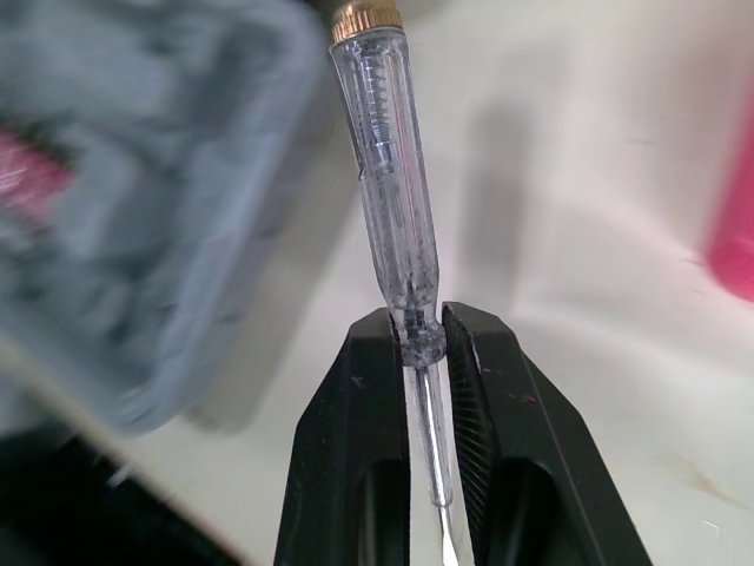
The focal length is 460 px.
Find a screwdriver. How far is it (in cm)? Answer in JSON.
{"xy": [370, 47], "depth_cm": 7.8}
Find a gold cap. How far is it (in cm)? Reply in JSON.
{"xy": [357, 17], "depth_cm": 7.7}
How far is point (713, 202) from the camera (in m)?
0.09
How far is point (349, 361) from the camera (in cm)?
7.4
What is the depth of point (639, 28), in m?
0.09
